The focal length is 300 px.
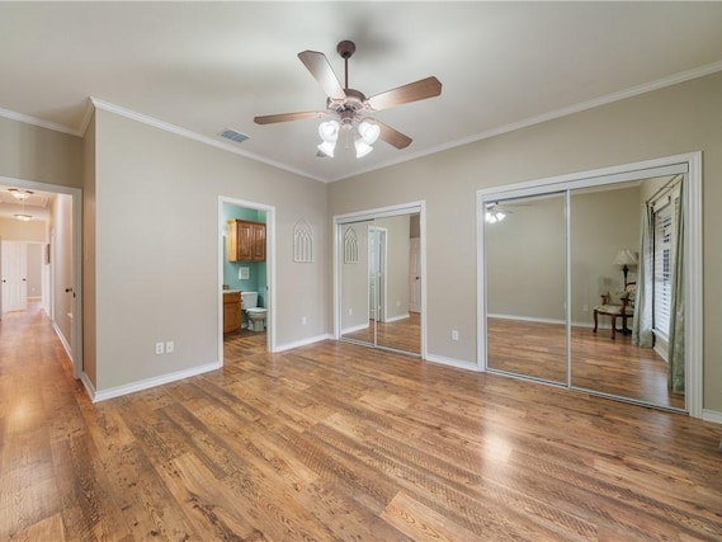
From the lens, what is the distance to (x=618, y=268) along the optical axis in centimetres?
332

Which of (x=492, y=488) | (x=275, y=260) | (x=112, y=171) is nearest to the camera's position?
(x=492, y=488)

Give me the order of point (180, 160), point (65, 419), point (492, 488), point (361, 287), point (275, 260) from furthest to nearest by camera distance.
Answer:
1. point (361, 287)
2. point (275, 260)
3. point (180, 160)
4. point (65, 419)
5. point (492, 488)

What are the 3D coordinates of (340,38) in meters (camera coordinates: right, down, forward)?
(-0.15, -1.64, 2.09)

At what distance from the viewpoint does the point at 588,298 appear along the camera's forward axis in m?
3.48

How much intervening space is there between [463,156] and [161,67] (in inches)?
130

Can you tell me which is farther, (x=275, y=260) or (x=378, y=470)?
(x=275, y=260)

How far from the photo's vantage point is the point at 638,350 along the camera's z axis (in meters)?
3.41

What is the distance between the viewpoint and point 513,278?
12.8 feet

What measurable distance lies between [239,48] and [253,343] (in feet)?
13.7

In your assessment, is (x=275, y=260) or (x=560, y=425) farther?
(x=275, y=260)

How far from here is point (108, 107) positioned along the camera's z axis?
276 cm

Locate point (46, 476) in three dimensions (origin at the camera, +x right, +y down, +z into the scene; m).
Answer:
(-1.95, 1.27, 1.72)

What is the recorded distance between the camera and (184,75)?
2409mm

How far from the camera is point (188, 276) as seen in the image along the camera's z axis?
11.3 feet

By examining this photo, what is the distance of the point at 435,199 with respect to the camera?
409 cm

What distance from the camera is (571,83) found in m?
2.71

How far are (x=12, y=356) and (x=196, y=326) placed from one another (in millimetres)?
3124

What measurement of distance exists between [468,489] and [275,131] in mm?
3744

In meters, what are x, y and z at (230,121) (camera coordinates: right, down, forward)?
(-1.45, -1.65, 3.18)

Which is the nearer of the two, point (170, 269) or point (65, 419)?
point (65, 419)

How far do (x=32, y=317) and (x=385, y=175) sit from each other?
9.48m

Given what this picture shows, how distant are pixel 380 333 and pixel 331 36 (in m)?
4.06
